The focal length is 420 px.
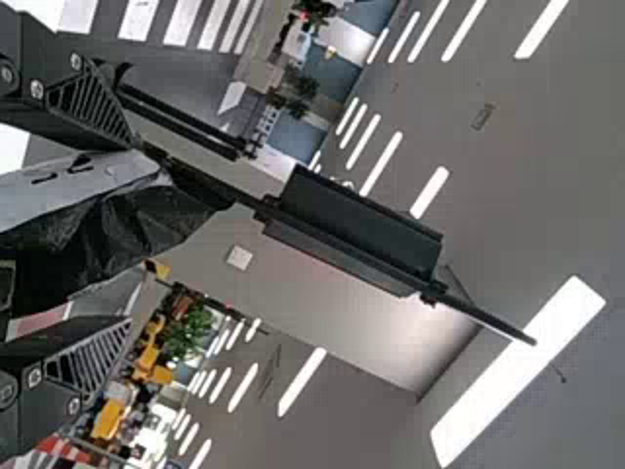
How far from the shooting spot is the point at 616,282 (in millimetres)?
2011

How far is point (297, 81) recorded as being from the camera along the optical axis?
11.668m

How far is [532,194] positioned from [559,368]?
4.087 ft

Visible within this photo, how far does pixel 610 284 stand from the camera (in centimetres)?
203.4

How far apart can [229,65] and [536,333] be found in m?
4.590

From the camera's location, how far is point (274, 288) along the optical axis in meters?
2.571

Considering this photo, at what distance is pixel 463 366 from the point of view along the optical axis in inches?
104.46

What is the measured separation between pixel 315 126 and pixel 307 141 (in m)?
0.494

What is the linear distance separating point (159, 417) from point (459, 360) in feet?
27.712

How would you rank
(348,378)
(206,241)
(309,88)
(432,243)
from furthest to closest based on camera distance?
(309,88)
(348,378)
(206,241)
(432,243)

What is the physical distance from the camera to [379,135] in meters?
7.382

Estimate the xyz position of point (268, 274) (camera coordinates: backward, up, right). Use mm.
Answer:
(-2543, -241, -270)

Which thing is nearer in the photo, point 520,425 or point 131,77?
point 520,425

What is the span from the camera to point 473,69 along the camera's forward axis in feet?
15.725

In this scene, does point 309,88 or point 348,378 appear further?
point 309,88

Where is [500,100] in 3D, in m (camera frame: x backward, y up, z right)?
(-3.840, 1.176, 1.639)

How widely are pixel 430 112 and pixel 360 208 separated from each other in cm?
414.5

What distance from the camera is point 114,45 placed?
206.7cm

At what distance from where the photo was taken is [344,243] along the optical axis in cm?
169.9

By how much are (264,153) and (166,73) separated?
9.256 meters

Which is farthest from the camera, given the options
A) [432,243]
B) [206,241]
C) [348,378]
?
[348,378]

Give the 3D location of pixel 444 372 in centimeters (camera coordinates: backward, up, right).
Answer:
(-275.3, -87.1, 82.4)

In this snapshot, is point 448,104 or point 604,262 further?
point 448,104
